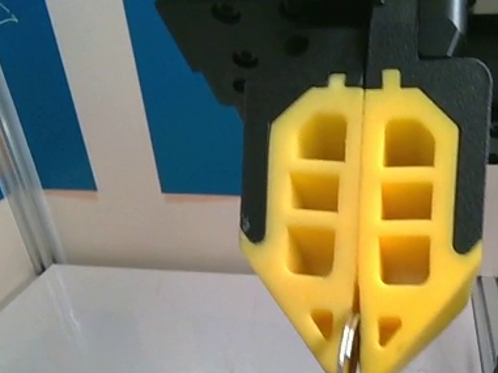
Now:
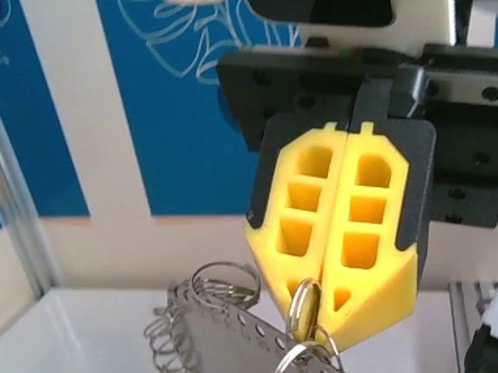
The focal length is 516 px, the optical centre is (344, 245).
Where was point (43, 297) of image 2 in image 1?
[44, 273]
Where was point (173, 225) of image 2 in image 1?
[183, 204]
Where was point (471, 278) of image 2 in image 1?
[491, 272]
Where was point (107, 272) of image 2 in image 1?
[112, 250]
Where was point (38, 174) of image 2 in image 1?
[44, 143]
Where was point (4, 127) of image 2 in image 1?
[10, 91]
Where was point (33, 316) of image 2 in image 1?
[32, 291]
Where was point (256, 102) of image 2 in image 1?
moved
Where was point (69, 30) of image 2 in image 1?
out of view
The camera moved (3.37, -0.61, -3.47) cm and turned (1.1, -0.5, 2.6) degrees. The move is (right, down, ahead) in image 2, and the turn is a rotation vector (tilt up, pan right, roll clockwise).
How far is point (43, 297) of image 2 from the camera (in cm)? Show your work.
Same point in image 1: (44, 273)
Lens distortion: small
Corrected for the turn = (44, 273) rotated by (-1.1, 0.5, -2.6) degrees = (51, 296)
Disparity in x = 51 - 43 = 8 px, too small to triangulate
Depth ≈ 89.8 cm
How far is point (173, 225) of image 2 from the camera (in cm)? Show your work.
Same point in image 1: (183, 204)
Lens distortion: small
Corrected for the turn = (183, 204) rotated by (-1.1, 0.5, -2.6) degrees = (187, 221)
Disparity in x = 187 - 173 = 14 px
Pixels from centre = 187 - 344 = -157 px
Depth = (focal length × move right - pixels from centre × move ahead) / disparity = (516 × 3.37 - (-157) × (-3.47)) / 14 = (1738.92 - 544.79) / 14 = 1194.13 / 14 = 85.3 cm
